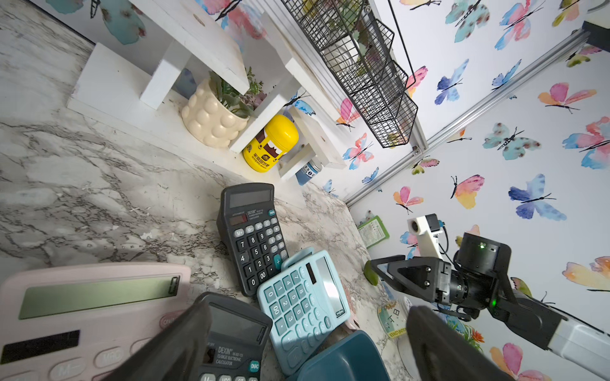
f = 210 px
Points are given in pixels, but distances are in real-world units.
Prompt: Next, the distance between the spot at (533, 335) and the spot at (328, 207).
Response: 56.3 centimeters

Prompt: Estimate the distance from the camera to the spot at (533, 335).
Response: 29.7 centimeters

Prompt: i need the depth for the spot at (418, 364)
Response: 8.6 centimeters

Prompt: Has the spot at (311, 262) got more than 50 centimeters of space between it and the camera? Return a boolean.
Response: false

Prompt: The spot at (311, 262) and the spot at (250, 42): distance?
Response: 42.7 centimeters

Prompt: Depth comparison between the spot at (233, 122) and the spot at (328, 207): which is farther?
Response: the spot at (328, 207)

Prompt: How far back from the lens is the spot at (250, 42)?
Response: 44.1 centimeters

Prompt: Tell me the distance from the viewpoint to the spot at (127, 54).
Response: 38.3 centimeters

